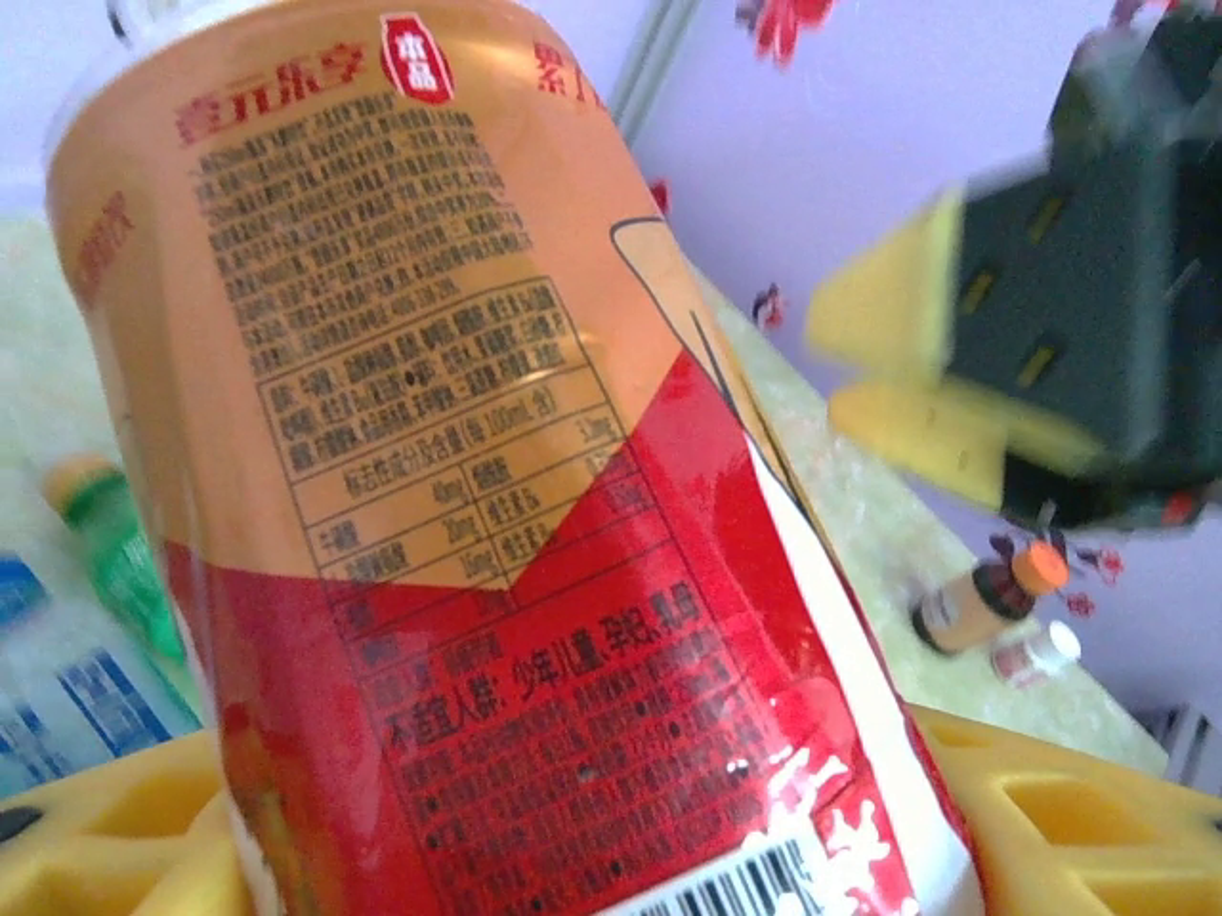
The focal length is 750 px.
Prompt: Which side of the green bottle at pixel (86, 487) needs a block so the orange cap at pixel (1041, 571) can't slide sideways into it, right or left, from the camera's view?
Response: right

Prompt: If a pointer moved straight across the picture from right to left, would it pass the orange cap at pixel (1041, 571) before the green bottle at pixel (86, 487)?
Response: yes

